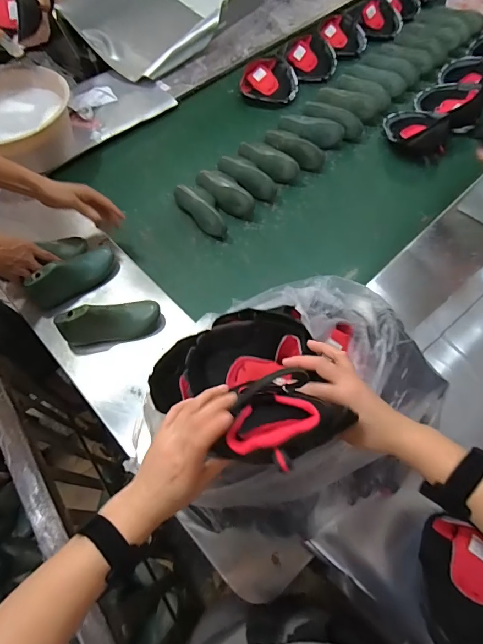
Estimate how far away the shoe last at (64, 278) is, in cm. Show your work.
Edge pixels: (27, 297), (115, 254)
Physical size ≈ 20.2 cm
Size in the image = sqrt((115 - 27)^2 + (297 - 254)^2) = 98 px
Focal length ≈ 380 px
Distance = focal length * physical size / size in the image = 380 * 20.2 / 98 = 78.3 cm
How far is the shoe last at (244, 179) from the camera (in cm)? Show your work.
Edge pixels: (221, 157), (275, 199)
Physical size ≈ 17.1 cm
Size in the image = sqrt((275 - 221)^2 + (199 - 157)^2) = 68 px
Distance = focal length * physical size / size in the image = 380 * 17.1 / 68 = 95.6 cm
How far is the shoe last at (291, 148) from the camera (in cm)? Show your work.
Edge pixels: (269, 130), (322, 170)
Physical size ≈ 17.2 cm
Size in the image = sqrt((322 - 269)^2 + (170 - 130)^2) = 66 px
Distance = focal length * physical size / size in the image = 380 * 17.2 / 66 = 99.0 cm
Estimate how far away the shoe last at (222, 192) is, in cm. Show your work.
Edge pixels: (199, 172), (253, 216)
Physical size ≈ 17.0 cm
Size in the image = sqrt((253 - 199)^2 + (216 - 172)^2) = 70 px
Distance = focal length * physical size / size in the image = 380 * 17.0 / 70 = 92.3 cm
